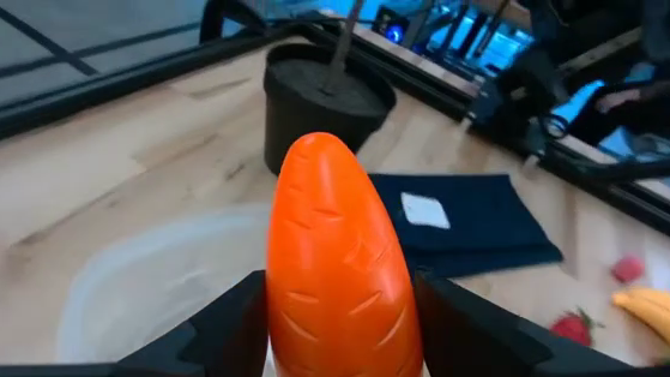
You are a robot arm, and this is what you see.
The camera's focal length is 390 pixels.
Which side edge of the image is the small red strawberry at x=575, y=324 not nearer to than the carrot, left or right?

left

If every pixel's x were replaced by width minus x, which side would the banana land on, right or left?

left

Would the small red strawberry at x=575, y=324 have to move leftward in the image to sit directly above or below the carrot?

yes

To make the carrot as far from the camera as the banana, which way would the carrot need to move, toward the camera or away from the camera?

away from the camera

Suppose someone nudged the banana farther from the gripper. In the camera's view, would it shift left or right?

right

